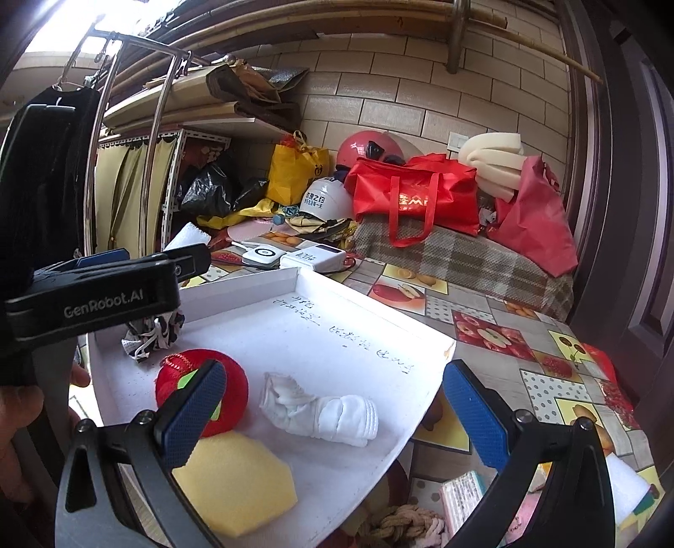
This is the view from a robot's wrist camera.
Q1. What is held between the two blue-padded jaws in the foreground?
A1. Nothing; the jaws are open.

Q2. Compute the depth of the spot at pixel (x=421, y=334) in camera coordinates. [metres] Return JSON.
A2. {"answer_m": 0.28}

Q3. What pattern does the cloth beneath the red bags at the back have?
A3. The cloth has a plaid pattern of crossing lines.

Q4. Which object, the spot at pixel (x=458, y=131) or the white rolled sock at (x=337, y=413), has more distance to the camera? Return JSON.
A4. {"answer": "spot at pixel (x=458, y=131)"}

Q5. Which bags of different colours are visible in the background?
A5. Yellow, red and black bags.

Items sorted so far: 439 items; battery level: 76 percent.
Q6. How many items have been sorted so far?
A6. A total of 439 items have been sorted so far.

